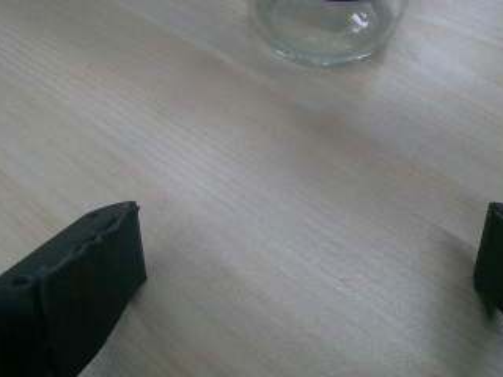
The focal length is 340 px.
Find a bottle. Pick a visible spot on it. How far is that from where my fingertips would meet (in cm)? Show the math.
Where the fingertips would meet: at (303, 208), depth ≈ 11.2 cm
Bottle: at (324, 33), depth ≈ 14.1 cm
Forward = object depth − fingertip depth = 14.1 − 11.2 = 2.9 cm
Right of the fingertips ≈ 1.1 cm
Down from the fingertips ≈ -7.1 cm
Total distance = √(forward² + right² + down²) = √(2.9² + 1.1² + (-7.1)²) = 7.7 cm
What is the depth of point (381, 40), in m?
0.14
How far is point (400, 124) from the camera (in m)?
0.12
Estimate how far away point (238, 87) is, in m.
0.13
